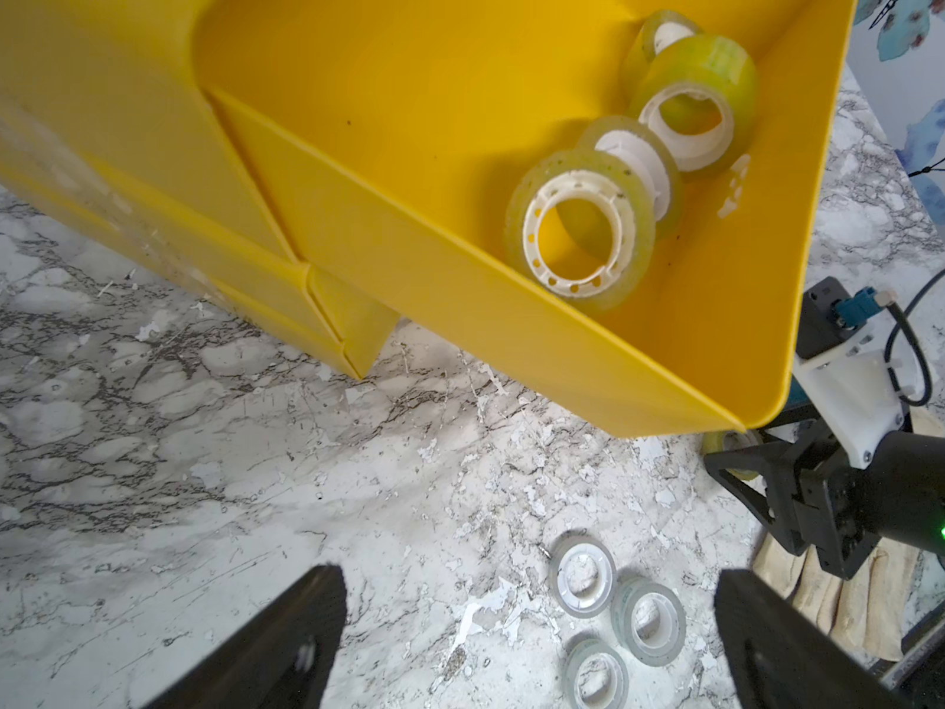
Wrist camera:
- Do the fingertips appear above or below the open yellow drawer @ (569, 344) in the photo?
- below
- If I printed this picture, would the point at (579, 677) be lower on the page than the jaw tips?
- yes
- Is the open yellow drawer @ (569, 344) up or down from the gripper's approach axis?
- up
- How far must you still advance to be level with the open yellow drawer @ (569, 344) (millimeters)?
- 22 mm
